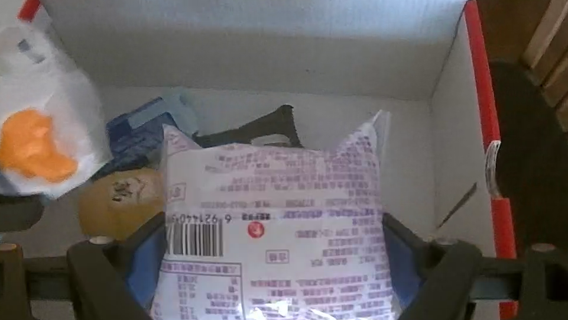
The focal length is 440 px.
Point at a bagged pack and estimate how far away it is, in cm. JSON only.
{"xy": [274, 235], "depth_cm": 10.9}
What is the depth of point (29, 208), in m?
0.150
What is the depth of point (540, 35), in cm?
66.7
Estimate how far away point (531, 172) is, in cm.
61.5
